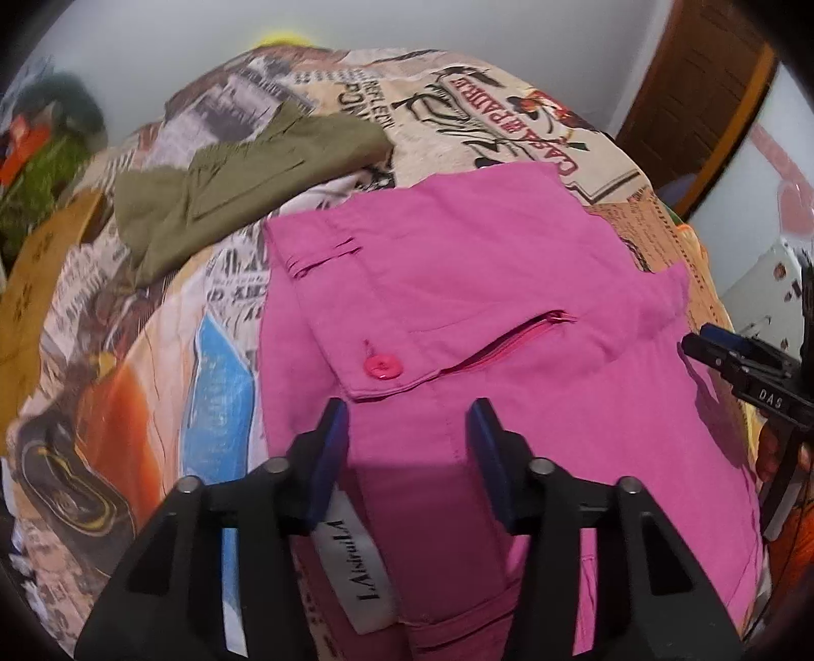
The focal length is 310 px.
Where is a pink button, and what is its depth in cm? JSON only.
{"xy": [382, 365], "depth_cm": 13.6}
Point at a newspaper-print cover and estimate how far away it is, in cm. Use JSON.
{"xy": [153, 356], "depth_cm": 15.6}
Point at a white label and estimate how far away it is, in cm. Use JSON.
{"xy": [356, 574], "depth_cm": 7.9}
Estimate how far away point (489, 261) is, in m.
0.20
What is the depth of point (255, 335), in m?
0.16
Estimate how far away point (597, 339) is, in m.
0.16
